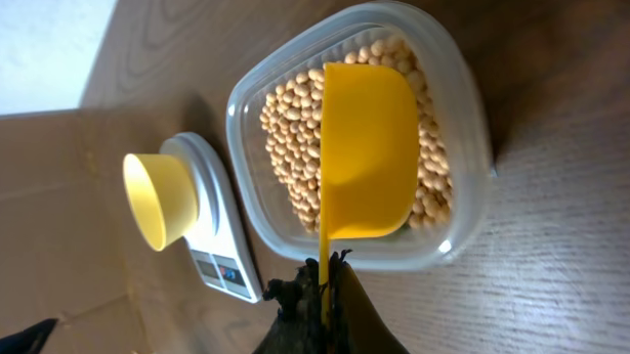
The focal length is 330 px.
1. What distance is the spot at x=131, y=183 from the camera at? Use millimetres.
427 millimetres
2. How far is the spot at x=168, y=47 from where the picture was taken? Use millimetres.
437 millimetres
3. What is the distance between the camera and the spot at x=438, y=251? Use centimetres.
12.9 centimetres
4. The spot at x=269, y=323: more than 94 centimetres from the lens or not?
no
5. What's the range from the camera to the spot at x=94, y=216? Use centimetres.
102.0 centimetres
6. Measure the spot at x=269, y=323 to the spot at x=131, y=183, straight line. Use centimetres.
25.1 centimetres
